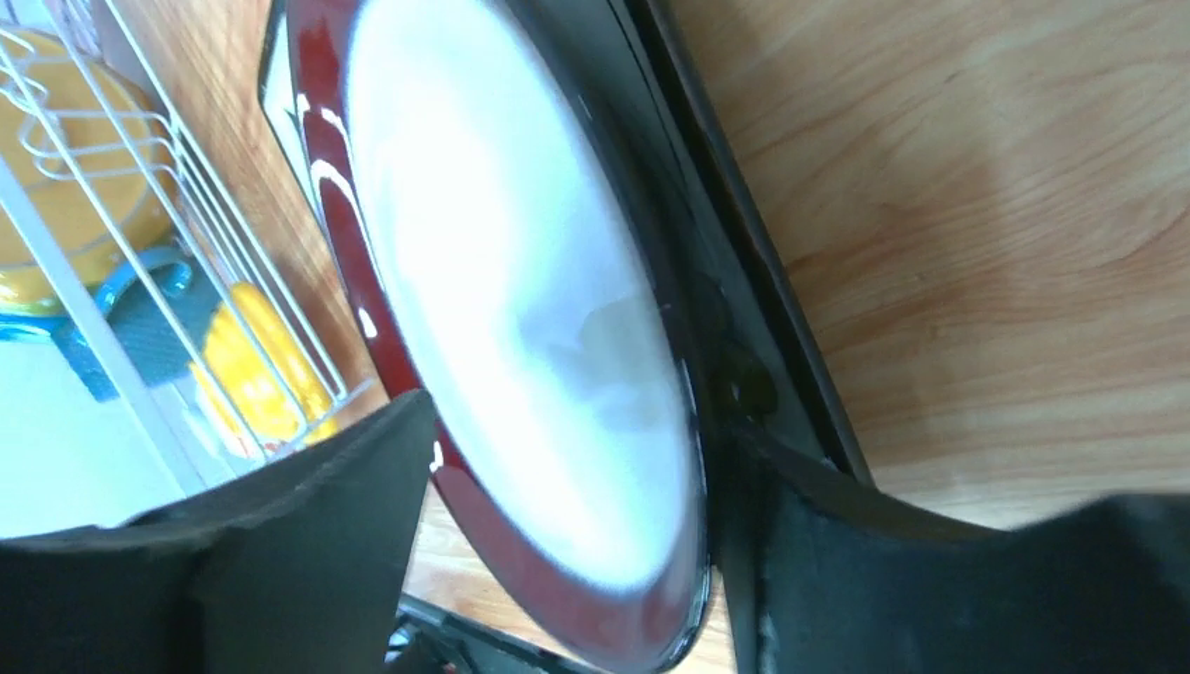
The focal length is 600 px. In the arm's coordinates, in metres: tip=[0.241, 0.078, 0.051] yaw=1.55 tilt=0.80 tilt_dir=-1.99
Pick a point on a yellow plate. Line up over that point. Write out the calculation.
Yellow plate: pixel (80, 232)
Where the gripper would land: (583, 393)
Gap right in the image ≈ -0.387 m
Gap up in the image ≈ -0.053 m (measured in the arm's xy plane; from this camera angle, the point appears above the landing spot)
Image right, in the arm's axes = (cos(yaw), sin(yaw)) = (cos(1.55), sin(1.55)) = (0.021, 1.000)
Image up, in the arm's axes = (-sin(yaw), cos(yaw)) = (-1.000, 0.021)
Move = gap right × image right + gap up × image up = -0.387 × (0.021, 1.000) + (-0.053) × (-1.000, 0.021) = (0.045, -0.388) m
Goal = tip + move = (0.241, 0.078) + (0.045, -0.388) = (0.286, -0.310) m
Distance to move = √(0.045² + (-0.388)²) = 0.391 m
Lined up before the move (within 0.02 m)? 0.391 ≥ 0.02, so no
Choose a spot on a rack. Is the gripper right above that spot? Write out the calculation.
Rack: pixel (187, 197)
Where the gripper would land: (583, 393)
Gap right in the image ≈ -0.405 m
Gap up in the image ≈ -0.054 m (measured in the arm's xy plane; from this camera angle, the point appears above the landing spot)
Image right, in the arm's axes = (cos(yaw), sin(yaw)) = (cos(1.55), sin(1.55)) = (0.021, 1.000)
Image up, in the arm's axes = (-sin(yaw), cos(yaw)) = (-1.000, 0.021)
Move = gap right × image right + gap up × image up = -0.405 × (0.021, 1.000) + (-0.054) × (-1.000, 0.021) = (0.045, -0.406) m
Goal = tip + move = (0.241, 0.078) + (0.045, -0.406) = (0.286, -0.328) m
Distance to move = √(0.045² + (-0.406)²) = 0.408 m
Lined up (within 0.02 m)? 0.408 ≥ 0.02, so no
